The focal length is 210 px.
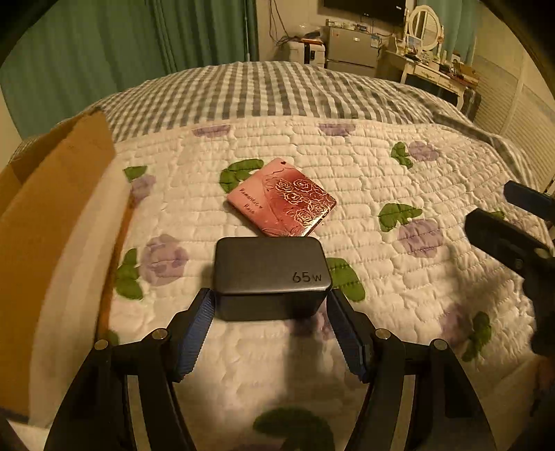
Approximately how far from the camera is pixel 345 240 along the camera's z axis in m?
0.16

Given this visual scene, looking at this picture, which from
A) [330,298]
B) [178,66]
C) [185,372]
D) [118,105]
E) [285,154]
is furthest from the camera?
[178,66]

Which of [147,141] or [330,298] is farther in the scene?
[147,141]

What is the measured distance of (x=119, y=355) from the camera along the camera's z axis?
6.1 centimetres

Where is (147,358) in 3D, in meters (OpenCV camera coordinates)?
(-0.044, 0.043, 0.058)

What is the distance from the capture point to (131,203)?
17.9 centimetres

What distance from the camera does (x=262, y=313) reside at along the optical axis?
0.12 meters

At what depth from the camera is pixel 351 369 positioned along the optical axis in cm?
7.0

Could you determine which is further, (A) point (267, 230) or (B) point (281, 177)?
(B) point (281, 177)

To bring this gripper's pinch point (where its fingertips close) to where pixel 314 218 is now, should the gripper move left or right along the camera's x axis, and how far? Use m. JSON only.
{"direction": "right", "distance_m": 0.036}

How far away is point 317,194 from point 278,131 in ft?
0.30

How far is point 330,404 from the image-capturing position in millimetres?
93

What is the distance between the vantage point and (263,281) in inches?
4.39

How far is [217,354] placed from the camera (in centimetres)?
11.3

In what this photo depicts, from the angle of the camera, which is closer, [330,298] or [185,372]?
[185,372]

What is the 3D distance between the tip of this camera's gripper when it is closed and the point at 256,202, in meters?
0.07

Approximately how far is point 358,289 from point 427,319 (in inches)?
2.56

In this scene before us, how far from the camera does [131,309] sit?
12.9 cm

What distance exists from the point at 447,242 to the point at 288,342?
6.54 inches

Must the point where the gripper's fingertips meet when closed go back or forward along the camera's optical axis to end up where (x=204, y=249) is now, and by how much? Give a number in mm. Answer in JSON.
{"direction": "forward", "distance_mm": 25}

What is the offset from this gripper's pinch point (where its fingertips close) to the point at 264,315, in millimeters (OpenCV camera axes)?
(-3, 12, -8)

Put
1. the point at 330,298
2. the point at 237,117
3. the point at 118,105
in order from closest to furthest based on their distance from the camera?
the point at 330,298
the point at 237,117
the point at 118,105

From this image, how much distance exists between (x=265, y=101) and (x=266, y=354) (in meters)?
0.28

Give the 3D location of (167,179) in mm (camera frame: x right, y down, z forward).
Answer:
(-102, -58, 191)

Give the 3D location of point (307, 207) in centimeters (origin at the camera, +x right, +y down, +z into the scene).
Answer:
(3.1, -2.4, 17.1)

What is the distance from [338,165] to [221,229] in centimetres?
13.1

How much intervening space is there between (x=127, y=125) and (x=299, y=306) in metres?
0.32
